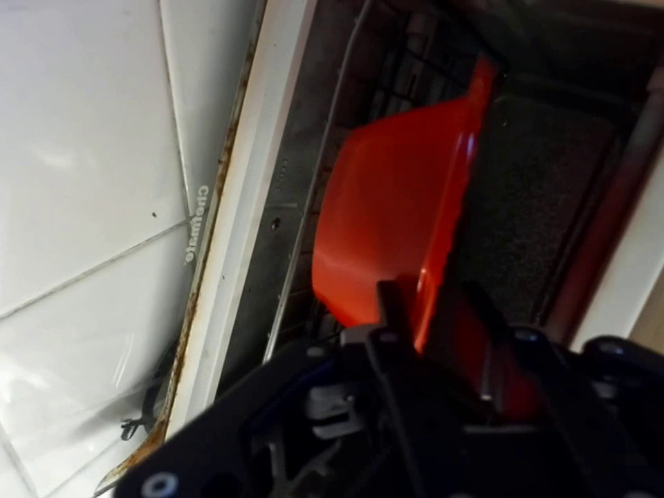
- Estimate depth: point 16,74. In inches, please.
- Roughly 6.7 inches from the viewpoint.
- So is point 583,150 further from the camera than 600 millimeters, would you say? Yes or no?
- no
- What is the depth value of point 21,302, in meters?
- Estimated at 0.204 meters.
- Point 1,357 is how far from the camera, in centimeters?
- About 20.6 centimeters from the camera.
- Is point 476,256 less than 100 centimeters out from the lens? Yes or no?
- yes
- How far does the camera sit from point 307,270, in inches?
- Maybe 12.5 inches.
